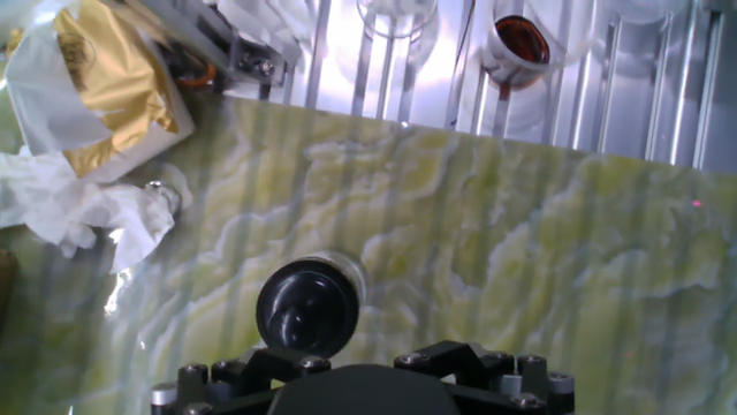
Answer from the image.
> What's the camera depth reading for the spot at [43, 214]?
The spot at [43, 214] sits about 417mm away.
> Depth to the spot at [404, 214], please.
Around 428mm.
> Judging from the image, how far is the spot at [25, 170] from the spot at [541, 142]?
My estimate is 419mm.
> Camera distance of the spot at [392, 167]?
429mm, roughly.
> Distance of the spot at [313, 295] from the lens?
Somewhere near 304mm.
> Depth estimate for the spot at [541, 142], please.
Approximately 426mm.
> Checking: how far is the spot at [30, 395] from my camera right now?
It's about 436mm away.
